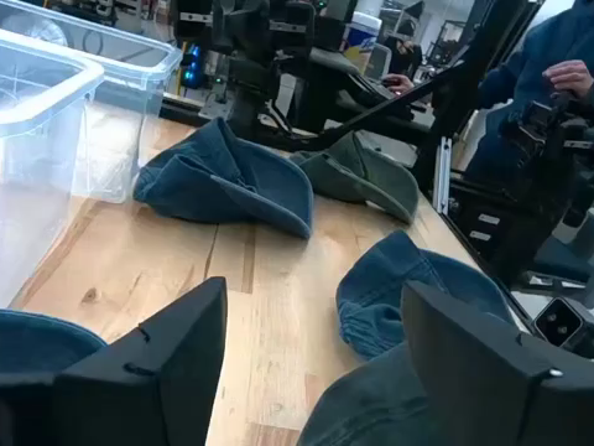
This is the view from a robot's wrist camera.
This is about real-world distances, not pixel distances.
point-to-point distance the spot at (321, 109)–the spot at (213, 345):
1.049 m
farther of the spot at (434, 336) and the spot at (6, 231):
the spot at (6, 231)
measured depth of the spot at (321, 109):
1.081 m
